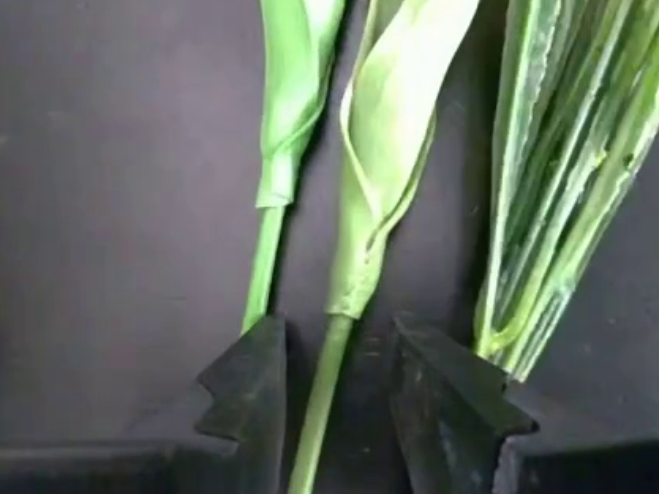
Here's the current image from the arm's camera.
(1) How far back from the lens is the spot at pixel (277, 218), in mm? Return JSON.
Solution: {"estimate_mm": 106}
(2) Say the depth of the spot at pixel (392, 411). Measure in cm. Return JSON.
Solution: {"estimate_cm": 10}
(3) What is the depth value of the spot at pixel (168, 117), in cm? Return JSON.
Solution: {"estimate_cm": 12}
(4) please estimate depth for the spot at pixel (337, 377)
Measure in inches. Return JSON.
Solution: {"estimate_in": 4}
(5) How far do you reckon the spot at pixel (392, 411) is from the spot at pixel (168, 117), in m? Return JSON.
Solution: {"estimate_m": 0.08}
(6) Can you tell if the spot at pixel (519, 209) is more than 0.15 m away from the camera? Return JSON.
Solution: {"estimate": false}
